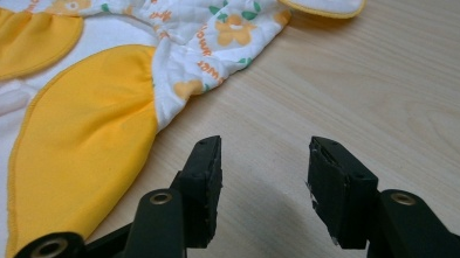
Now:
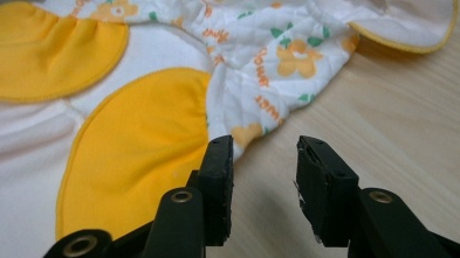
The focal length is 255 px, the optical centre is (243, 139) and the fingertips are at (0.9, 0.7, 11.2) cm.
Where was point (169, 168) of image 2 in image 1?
[119, 122]
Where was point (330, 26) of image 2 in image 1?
[260, 0]
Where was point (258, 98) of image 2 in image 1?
[199, 62]
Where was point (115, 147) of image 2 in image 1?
[67, 110]
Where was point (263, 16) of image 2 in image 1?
out of view
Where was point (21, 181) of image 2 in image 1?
out of view
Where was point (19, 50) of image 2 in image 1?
out of view
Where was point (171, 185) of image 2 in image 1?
[121, 136]
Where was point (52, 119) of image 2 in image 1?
[5, 94]
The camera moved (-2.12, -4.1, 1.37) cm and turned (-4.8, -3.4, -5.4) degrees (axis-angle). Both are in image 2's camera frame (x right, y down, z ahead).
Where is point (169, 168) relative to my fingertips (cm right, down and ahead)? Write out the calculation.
Match in image 1: (119, 122)
Lens distortion: small
Without the rotation = (119, 122) rotated by (4.8, 3.4, 5.4) degrees = (139, 90)
Shift in y = 90 - 168 = -78 px
Pixels from centre = 90 - 139 = -49 px
Depth = (focal length · move down - pixels from centre · move ahead) / shift = (255 · (-4.1) - (-49) · 1.37) / (-78) = (-1045.5 - (-67.13)) / (-78) = -978.37 / (-78) = 12.5 cm
Right of the camera = (x - centre x) · depth / focal length = (169 - 243) · 12.5 / 255 = -3.6 cm
Down from the camera = (y - centre y) · depth / focal length = (168 - 139) · 12.5 / 255 = 1.4 cm
Offset = (right, down, depth) - fingertips = (-3.6, 1.4, 12.5) - (0.9, 0.7, 11.2) = (-4.5, 0.7, 1.3) cm
Between the fingers? maybe
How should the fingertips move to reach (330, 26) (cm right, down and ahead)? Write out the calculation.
Match in image 1: (260, 0)
Lens distortion: small
Without the rotation = (260, 0) rotated by (4.8, 3.4, 5.4) degrees = (291, -27)
Shift in y = -27 - 26 = -53 px
Pixels from centre = -27 - 139 = -166 px
Depth = (focal length · move down - pixels from centre · move ahead) / shift = (255 · (-4.1) - (-166) · 1.37) / (-53) = (-1045.5 - (-227.42)) / (-53) = -818.08 / (-53) = 15.4 cm
Right of the camera ≈ 5.4 cm
Down from the camera ≈ -7.0 cm
Offset = (right, down, depth) - fingertips = (5.4, -7.0, 15.4) - (0.9, 0.7, 11.2) = (4.5, -7.7, 4.2) cm
Between the fingers? no
